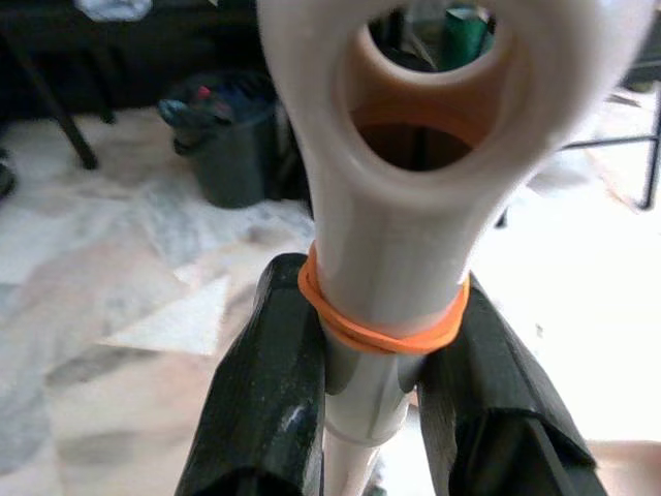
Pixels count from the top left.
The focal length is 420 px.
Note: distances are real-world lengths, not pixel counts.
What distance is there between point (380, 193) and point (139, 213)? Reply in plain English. My estimate is 119 cm.
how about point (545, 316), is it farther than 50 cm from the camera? Yes
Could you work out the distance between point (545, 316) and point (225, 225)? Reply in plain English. Somewhere around 78 cm.
